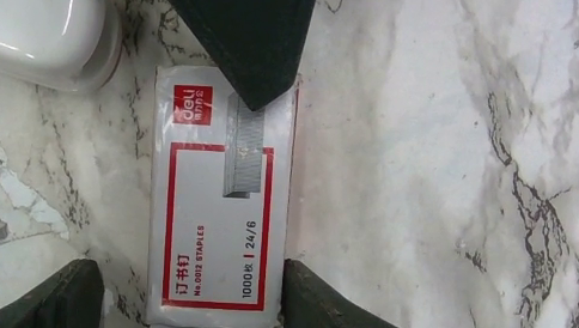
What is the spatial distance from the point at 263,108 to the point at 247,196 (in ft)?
0.08

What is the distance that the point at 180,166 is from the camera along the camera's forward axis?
0.13 meters

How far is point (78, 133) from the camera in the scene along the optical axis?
0.14m

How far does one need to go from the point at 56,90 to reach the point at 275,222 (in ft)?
0.23

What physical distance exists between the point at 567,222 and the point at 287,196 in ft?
0.28

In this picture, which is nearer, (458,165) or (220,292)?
(220,292)

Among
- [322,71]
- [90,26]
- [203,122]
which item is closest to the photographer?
[90,26]

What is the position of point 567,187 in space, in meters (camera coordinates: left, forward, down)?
(-0.080, 0.165, 0.007)

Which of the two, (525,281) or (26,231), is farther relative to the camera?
(525,281)

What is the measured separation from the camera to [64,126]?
0.14 metres

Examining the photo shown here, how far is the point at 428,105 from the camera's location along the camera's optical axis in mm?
159

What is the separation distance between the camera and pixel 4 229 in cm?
14.1

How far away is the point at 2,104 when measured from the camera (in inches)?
5.58

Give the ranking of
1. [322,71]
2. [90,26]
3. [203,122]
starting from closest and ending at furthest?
1. [90,26]
2. [203,122]
3. [322,71]

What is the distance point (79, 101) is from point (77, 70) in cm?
3.1

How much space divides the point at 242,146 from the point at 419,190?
0.184 ft

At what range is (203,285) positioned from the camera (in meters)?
0.14

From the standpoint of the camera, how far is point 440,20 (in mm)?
160

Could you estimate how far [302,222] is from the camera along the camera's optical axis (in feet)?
0.50

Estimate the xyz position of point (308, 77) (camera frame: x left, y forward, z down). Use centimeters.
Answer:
(-0.5, 15.4, -2.5)

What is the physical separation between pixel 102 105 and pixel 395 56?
0.281 feet

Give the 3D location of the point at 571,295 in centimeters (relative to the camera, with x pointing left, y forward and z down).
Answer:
(-8.2, 16.5, 3.9)

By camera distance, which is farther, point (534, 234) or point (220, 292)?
point (534, 234)
